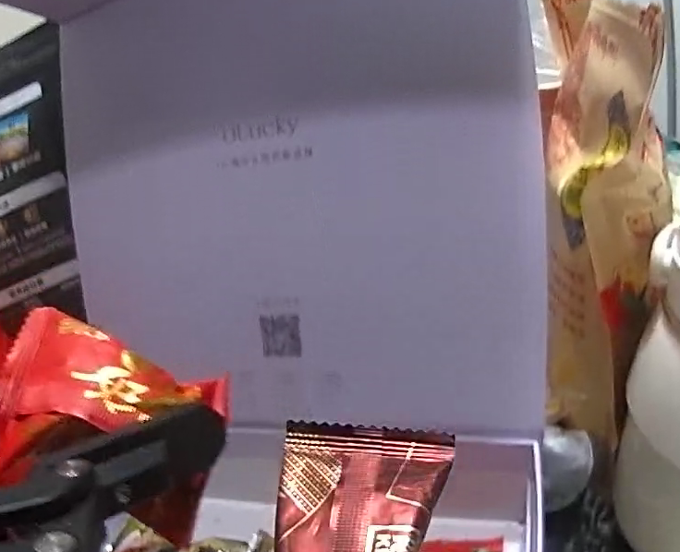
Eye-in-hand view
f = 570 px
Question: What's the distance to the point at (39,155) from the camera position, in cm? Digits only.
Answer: 27.1

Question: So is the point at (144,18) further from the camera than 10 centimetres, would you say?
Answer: Yes.

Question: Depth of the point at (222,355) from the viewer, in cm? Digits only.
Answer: 25.6

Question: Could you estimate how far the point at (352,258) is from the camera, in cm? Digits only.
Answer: 23.1

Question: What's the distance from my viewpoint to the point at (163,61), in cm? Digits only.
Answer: 24.5

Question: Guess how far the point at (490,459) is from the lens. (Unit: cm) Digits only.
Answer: 22.7

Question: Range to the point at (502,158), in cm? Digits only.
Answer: 20.9

